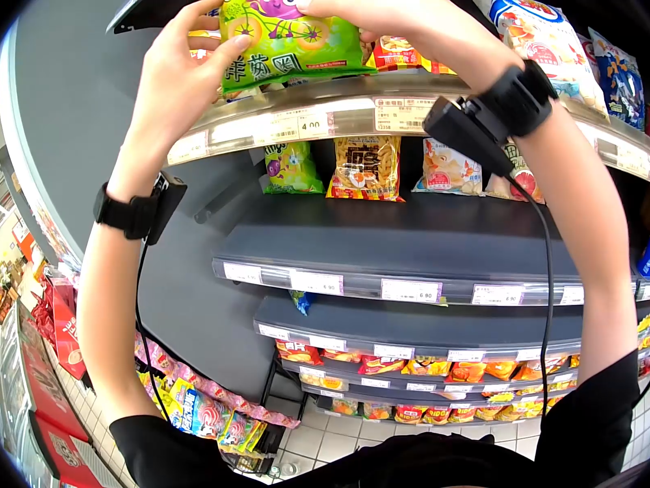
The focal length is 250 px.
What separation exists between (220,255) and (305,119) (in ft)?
1.28

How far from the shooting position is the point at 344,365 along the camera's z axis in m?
0.81

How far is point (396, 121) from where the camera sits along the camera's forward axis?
21.3 cm

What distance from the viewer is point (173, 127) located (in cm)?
14.3

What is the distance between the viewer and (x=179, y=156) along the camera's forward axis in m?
0.31

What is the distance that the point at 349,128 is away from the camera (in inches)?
9.12

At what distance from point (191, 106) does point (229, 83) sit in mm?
97

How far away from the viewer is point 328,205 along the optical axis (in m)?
0.63

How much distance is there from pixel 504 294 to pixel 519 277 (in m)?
0.05

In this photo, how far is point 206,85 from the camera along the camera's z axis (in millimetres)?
148

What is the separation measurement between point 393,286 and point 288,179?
1.250 ft

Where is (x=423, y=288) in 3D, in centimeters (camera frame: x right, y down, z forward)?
(15.7, 7.1, 37.9)

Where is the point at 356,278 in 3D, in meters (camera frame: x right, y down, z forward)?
(0.052, 0.057, 0.415)

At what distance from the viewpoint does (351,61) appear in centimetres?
18.1

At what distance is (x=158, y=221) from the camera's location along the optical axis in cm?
20.5

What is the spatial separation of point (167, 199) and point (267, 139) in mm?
130

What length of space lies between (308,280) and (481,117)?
1.233ft

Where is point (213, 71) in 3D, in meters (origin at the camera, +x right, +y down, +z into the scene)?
(-0.088, -0.134, 0.147)
